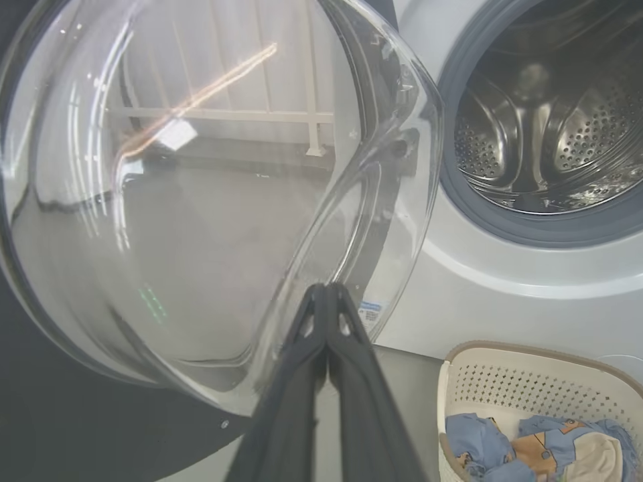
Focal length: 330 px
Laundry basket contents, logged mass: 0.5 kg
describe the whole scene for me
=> A front-loading washing machine stands with its clear, bowl-like door swung open, and the metal drum is visible at upper right. A pale perforated basket with blue, tan and cream fabric sits at the lower right. Dark gripper fingers reach in from the bottom, and a white railing shows through the door glass.
distance the drum at (577, 134) and pixel (426, 373)
[inches]
=> about 20.6 in
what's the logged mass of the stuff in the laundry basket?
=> 0.5 kg
Tell me how far into the scene pixel (641, 375) sits, measured from the camera. [inches]
=> about 19.0 in
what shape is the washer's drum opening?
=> The drum opening is round.
Does pixel (495, 385) lie beyond 10 in of the camera? (yes/no)
=> yes
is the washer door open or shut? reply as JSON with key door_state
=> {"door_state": "open"}
Which lies at a shorter distance from the camera: pixel (642, 430) or the drum at (577, 134)?
=> pixel (642, 430)
